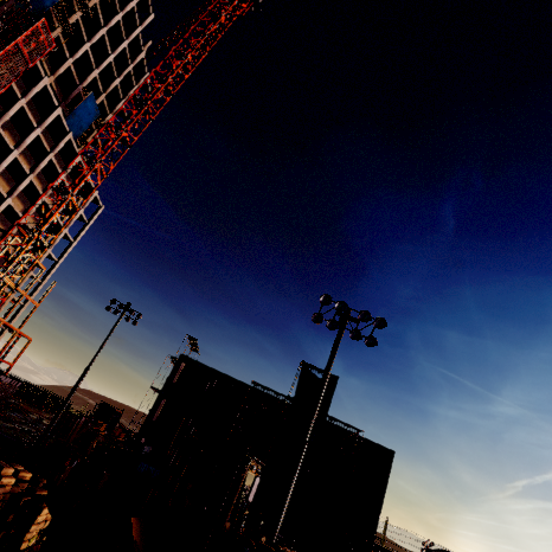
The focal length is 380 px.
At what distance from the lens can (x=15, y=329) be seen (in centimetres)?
4826

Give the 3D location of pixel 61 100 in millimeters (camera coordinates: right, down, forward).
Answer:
(-29394, -23924, 51090)

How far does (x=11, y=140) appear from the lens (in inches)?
1805

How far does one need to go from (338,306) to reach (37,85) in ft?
147

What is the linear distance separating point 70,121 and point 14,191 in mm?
13671

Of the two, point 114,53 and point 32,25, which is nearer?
point 32,25

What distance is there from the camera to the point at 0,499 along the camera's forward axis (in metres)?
10.1

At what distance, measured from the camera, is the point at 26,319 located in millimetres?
49732

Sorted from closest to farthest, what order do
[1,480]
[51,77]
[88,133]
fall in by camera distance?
[1,480] → [51,77] → [88,133]

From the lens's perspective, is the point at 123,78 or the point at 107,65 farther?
the point at 123,78

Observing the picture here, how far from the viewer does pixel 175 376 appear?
128 ft

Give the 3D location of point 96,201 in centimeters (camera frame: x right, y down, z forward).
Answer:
(-3019, -1232, 6281)

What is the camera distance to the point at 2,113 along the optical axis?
39.0 m

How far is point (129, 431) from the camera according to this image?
60.5 m

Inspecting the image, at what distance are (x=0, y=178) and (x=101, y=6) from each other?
1179 inches

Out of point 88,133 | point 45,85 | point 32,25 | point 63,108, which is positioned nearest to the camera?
point 32,25

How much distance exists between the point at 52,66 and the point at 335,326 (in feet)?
191

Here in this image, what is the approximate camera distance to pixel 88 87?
5843cm

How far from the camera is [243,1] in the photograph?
56.6 metres

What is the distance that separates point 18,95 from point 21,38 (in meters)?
7.37

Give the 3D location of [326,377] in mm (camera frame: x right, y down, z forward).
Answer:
(1955, 3992, 14859)

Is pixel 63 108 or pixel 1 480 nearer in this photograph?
pixel 1 480

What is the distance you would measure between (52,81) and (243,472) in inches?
2243
